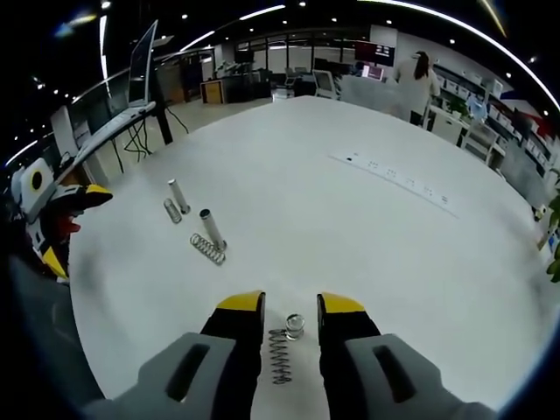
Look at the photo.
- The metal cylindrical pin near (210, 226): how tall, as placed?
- 0.058 metres
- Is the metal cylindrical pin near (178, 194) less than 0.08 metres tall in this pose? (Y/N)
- Y
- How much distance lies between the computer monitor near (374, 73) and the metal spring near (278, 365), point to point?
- 3.352 metres
